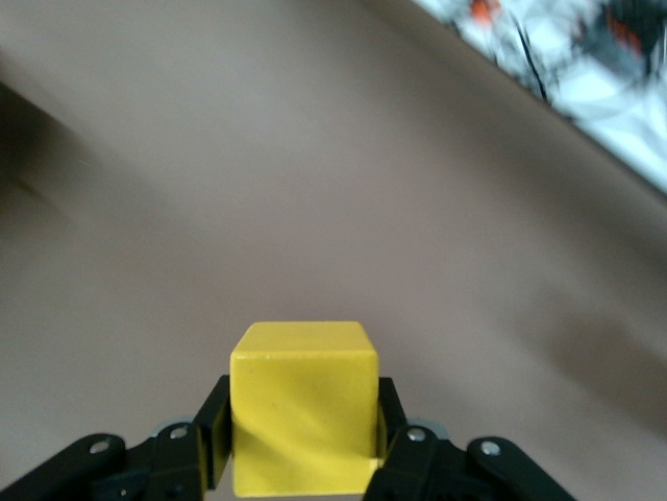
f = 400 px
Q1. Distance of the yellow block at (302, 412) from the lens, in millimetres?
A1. 136 mm

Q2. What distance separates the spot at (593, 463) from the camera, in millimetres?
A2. 561 mm

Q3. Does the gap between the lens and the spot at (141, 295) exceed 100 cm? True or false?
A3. false

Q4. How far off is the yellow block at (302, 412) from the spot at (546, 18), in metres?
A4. 0.582 m

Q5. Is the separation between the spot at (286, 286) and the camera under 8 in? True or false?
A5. false

